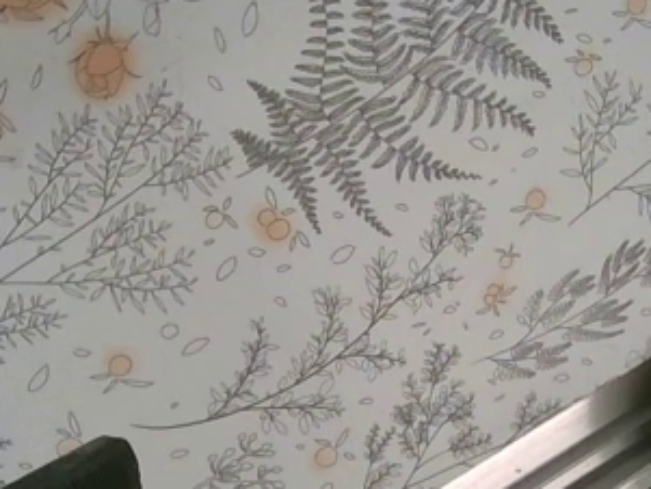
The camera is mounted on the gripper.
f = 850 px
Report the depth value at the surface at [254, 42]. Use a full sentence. Measured from the camera, the surface at [254, 42] is 324 mm away.
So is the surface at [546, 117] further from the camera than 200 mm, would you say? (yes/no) yes
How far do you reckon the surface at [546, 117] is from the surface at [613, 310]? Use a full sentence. The actual distance between the surface at [546, 117] and the surface at [613, 310] is close to 88 mm.
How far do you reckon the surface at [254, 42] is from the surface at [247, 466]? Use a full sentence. Measured in 3D, the distance from the surface at [254, 42] to the surface at [247, 466] is 163 mm.
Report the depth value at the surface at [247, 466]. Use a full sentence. Looking through the camera, the surface at [247, 466] is about 336 mm away.
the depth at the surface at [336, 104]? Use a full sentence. The surface at [336, 104] sits 331 mm from the camera.
